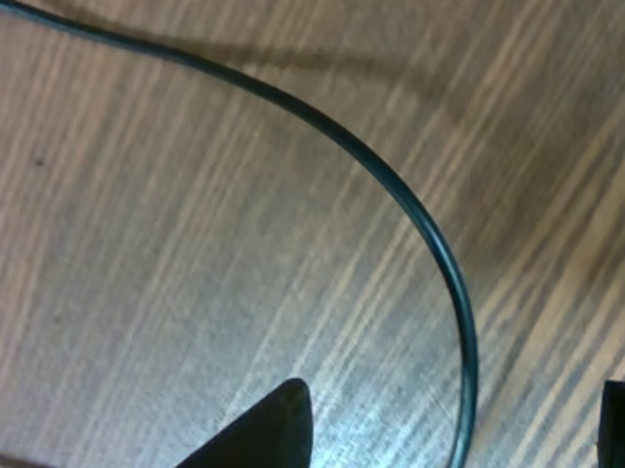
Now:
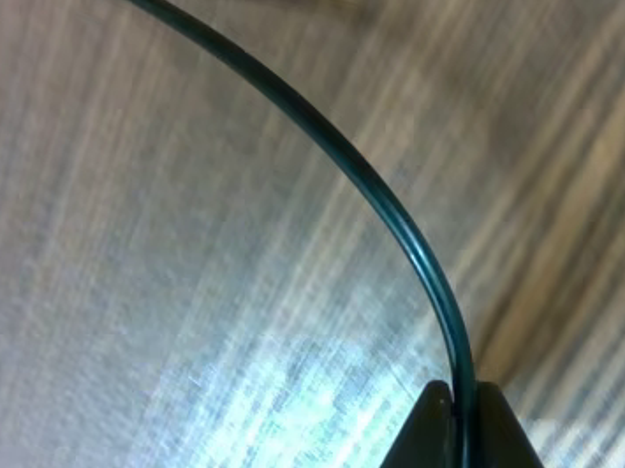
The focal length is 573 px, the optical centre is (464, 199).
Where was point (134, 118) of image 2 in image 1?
[235, 183]
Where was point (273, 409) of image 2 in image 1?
[329, 422]
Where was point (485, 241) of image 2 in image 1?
[509, 287]
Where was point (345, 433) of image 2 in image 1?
[389, 443]
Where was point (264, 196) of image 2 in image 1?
[335, 246]
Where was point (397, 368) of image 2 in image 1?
[434, 388]
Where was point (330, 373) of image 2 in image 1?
[379, 392]
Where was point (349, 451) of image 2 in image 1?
[391, 459]
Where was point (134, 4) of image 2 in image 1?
[244, 97]
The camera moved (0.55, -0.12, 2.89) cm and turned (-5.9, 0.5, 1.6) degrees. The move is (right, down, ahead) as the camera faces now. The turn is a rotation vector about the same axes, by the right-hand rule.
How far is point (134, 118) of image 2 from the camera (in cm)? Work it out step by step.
Same point in image 1: (235, 183)
Lens distortion: small
Corrected for the turn = (235, 183) rotated by (5.9, -0.5, -1.6) degrees = (226, 130)
Shift in x = 226 - 134 = 92 px
Pixels from centre = 226 - 464 = -238 px
Depth = (focal length · move right - pixels from centre · move ahead) / shift = (573 · 0.55 - (-238) · 2.89) / 92 = (315.15 - (-687.82)) / 92 = 1002.97 / 92 = 10.9 cm
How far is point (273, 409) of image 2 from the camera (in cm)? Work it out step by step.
Same point in image 1: (329, 422)
Lens distortion: small
Corrected for the turn = (329, 422) rotated by (5.9, -0.5, -1.6) degrees = (334, 360)
Shift in x = 334 - 273 = 61 px
Pixels from centre = 334 - 464 = -130 px
Depth = (focal length · move right - pixels from centre · move ahead) / shift = (573 · 0.55 - (-130) · 2.89) / 61 = (315.15 - (-375.7)) / 61 = 690.85 / 61 = 11.3 cm
